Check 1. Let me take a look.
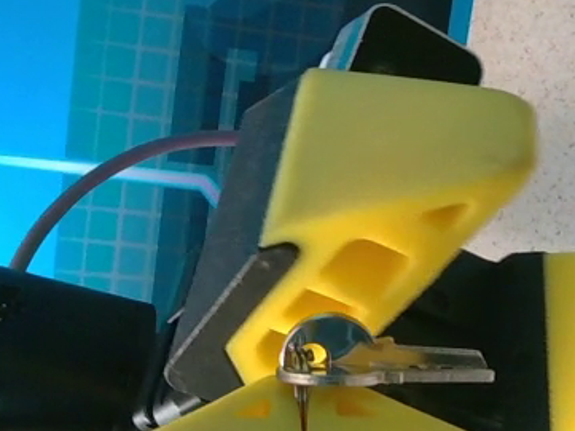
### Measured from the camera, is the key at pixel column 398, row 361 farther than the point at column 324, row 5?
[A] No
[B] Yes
[A] No

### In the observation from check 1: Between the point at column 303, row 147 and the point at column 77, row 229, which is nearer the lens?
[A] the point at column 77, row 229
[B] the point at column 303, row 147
[B] the point at column 303, row 147

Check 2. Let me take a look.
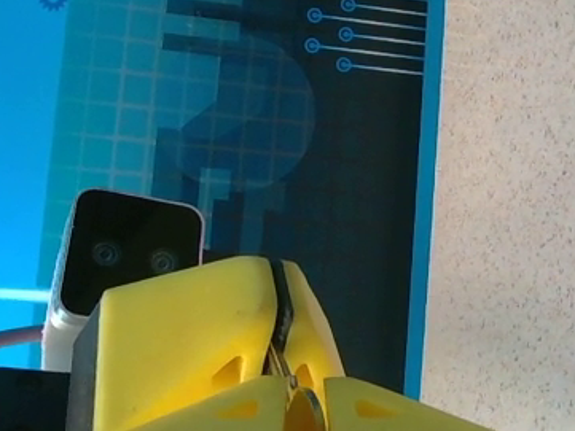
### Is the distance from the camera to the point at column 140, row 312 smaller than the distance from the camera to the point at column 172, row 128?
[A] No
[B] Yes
[B] Yes

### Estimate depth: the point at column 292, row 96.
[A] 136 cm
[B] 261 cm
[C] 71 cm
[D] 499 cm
[C] 71 cm

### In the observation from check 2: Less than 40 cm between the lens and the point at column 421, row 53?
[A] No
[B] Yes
[A] No

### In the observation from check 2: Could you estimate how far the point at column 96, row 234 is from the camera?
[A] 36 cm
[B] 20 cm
[B] 20 cm

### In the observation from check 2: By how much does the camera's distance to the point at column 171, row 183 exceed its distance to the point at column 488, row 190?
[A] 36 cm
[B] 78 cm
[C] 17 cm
[C] 17 cm

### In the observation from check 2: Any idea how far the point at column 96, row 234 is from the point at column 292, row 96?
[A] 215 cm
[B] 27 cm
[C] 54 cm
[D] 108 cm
[C] 54 cm

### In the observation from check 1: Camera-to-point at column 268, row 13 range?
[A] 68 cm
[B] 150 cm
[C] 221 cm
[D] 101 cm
[A] 68 cm

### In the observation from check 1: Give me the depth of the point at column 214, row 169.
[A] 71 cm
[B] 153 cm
[A] 71 cm

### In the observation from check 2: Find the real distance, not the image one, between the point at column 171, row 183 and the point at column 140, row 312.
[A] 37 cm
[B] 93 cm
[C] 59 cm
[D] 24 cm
[C] 59 cm

